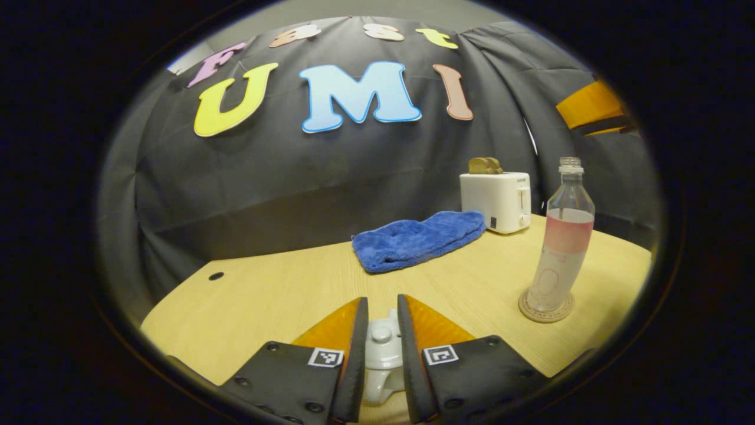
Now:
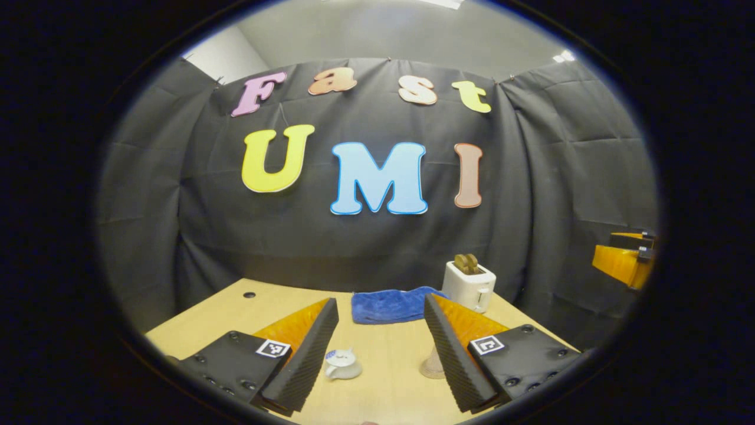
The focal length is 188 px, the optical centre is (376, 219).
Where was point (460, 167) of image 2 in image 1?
[444, 83]
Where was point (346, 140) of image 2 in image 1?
[315, 65]
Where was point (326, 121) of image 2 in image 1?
[290, 59]
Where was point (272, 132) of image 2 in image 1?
[230, 80]
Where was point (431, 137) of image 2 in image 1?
[407, 60]
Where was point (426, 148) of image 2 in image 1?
[404, 66]
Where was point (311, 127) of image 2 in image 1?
[274, 64]
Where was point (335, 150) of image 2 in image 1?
[302, 74]
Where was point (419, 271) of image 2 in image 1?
[428, 195]
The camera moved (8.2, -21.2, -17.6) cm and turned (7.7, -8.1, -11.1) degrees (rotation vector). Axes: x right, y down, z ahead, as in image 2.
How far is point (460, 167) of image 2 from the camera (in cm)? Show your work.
Same point in image 1: (444, 83)
Lens distortion: too large to triangulate
Depth ≈ 71.9 cm
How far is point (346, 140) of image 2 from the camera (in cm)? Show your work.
Same point in image 1: (315, 65)
Lens distortion: too large to triangulate
Depth ≈ 71.0 cm
